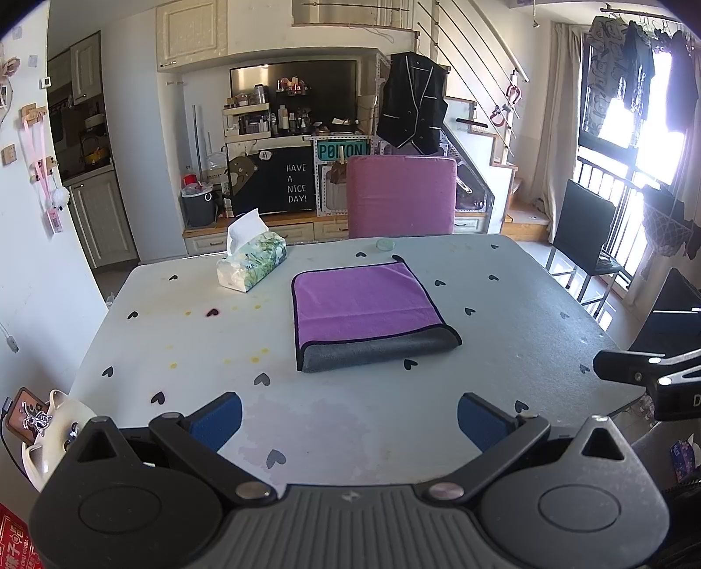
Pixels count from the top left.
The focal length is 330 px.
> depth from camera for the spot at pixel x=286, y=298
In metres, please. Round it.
Roughly 0.71 metres from the viewpoint.
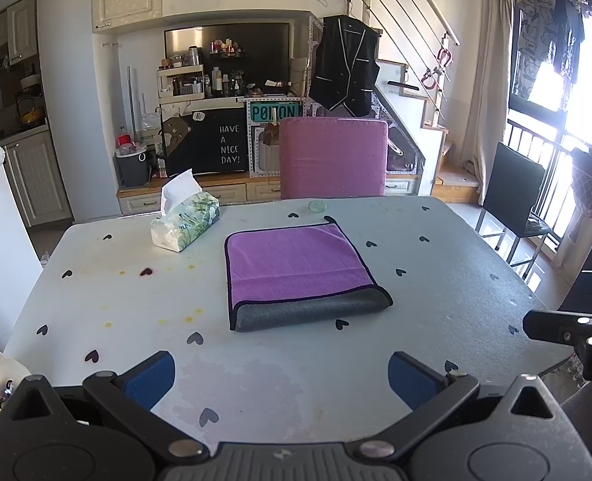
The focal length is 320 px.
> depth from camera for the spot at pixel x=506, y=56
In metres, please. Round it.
Roughly 2.18 metres from the viewpoint.
